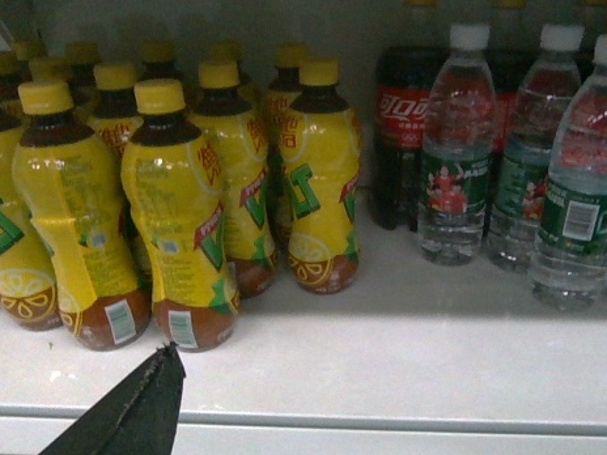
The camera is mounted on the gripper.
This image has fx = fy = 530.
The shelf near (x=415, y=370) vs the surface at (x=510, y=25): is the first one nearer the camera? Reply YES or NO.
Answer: YES
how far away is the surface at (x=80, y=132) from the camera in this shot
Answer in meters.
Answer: Around 0.367 meters
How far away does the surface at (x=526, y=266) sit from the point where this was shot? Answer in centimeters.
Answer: Around 48.4 centimeters
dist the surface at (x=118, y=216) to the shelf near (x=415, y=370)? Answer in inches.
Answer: Around 9.7 inches
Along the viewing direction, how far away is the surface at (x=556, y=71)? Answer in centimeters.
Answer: Around 41.8 centimeters
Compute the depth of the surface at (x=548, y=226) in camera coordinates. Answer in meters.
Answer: Around 0.421 meters
